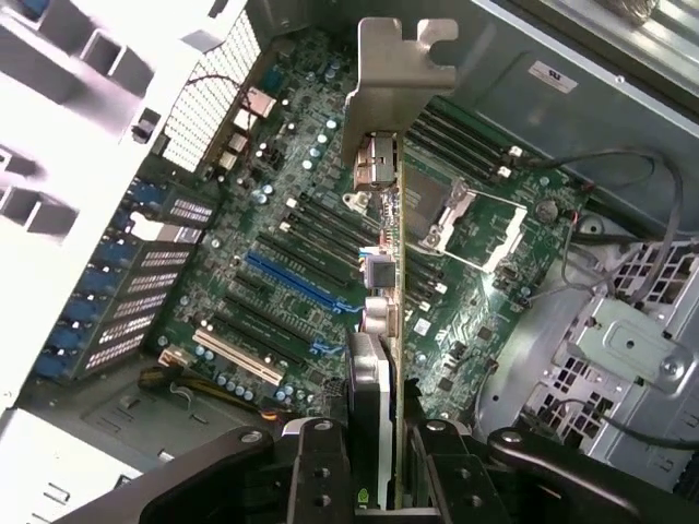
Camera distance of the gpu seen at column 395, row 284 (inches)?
Around 5.4 inches
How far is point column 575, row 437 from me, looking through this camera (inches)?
Around 13.4 inches
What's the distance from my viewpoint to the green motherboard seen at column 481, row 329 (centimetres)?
Around 38.6 centimetres
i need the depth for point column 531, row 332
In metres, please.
Around 0.400 metres
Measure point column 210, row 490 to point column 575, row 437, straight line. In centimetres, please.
Around 34.1 centimetres
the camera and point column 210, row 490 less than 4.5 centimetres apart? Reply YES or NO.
NO
